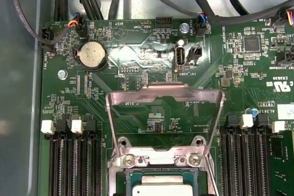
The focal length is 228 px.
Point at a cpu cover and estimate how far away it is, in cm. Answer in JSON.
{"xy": [164, 91], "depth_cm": 11.3}
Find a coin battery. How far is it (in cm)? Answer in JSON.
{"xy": [92, 54], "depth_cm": 17.0}
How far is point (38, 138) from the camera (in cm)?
16.7
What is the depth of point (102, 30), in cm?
17.9
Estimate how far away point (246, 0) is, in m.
0.194
